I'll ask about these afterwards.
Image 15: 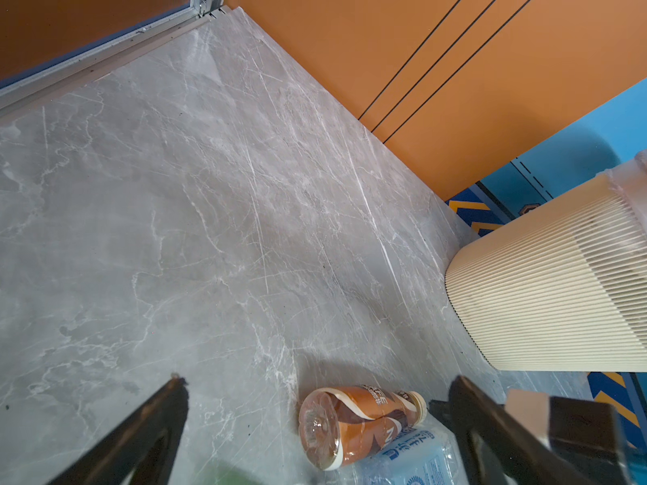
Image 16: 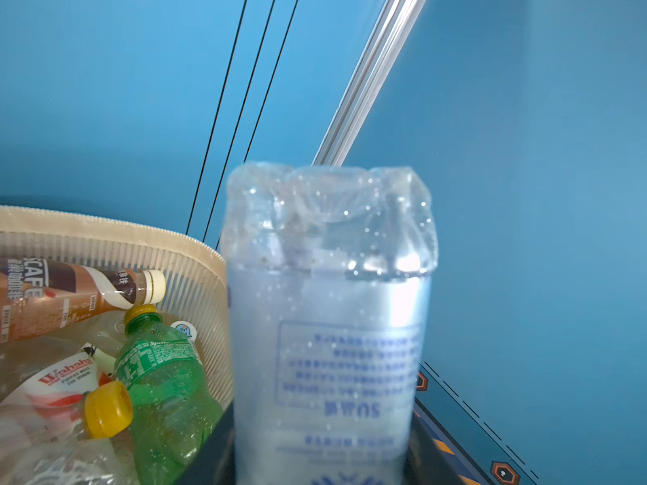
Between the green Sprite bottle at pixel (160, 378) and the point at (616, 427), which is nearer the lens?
green Sprite bottle at pixel (160, 378)
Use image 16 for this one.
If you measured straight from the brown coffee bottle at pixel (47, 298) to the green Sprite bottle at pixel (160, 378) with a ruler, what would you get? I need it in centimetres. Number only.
10.0
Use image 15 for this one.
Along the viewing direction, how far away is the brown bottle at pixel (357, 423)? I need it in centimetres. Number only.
23.9
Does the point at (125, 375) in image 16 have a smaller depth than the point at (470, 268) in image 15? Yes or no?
yes
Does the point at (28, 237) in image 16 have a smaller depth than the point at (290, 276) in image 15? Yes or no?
yes
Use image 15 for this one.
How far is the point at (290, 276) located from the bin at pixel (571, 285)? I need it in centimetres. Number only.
36.2
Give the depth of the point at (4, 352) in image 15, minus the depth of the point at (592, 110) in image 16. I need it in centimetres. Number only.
-18.1
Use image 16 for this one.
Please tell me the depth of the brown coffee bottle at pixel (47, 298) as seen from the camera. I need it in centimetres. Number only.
19.9
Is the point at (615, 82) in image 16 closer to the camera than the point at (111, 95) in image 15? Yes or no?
no
